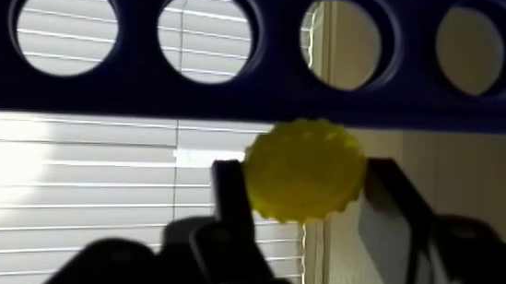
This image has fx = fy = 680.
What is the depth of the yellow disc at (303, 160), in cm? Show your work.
Actual span: about 2.5 cm
Edges: (297, 120), (314, 220)
Apparent span = sqrt((314 - 297)^2 + (220 - 120)^2) = 101 px
Distance = focal length * actual span / apparent span = 680 * 2.5 / 101 = 16.8 cm
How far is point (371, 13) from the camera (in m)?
0.18
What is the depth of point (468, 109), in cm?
17.7
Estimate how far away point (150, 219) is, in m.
0.71
